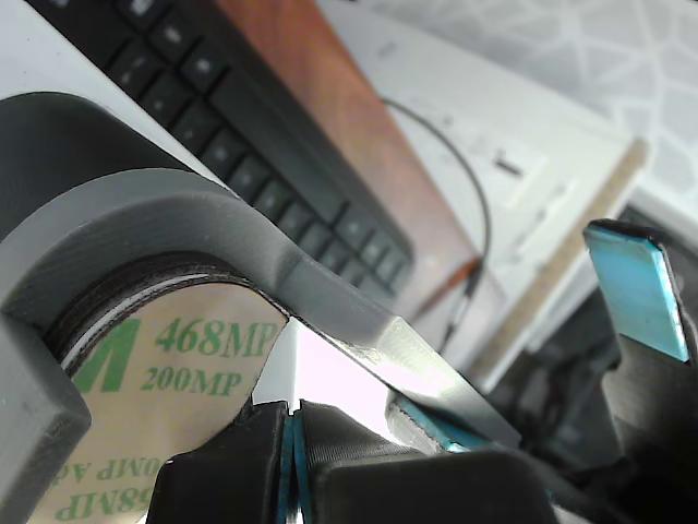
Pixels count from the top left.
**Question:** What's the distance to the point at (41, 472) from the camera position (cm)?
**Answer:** 7.5 centimeters

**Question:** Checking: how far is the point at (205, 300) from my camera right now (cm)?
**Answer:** 10.2 centimeters

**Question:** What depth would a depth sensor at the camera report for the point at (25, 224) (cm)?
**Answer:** 9.3 centimeters

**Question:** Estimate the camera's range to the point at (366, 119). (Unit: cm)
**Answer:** 63.5 centimeters

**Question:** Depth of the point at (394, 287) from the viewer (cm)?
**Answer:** 79.3 centimeters

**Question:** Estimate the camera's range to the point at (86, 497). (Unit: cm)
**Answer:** 10.2 centimeters

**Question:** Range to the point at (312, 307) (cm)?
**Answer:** 12.0 centimeters

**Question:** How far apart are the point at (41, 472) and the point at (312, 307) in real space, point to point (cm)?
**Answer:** 5.6 centimeters

